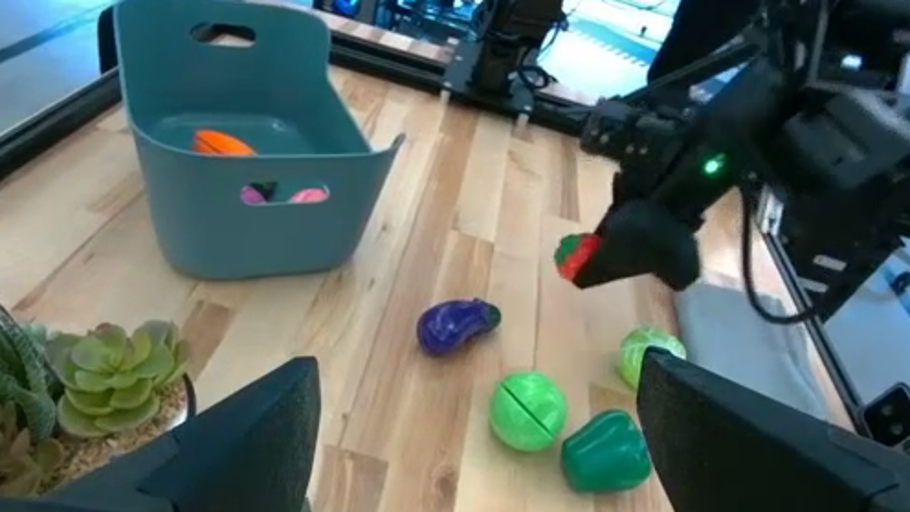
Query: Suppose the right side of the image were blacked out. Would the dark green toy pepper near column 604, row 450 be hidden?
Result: Yes
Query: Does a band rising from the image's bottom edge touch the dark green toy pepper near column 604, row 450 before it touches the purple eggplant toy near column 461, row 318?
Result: Yes
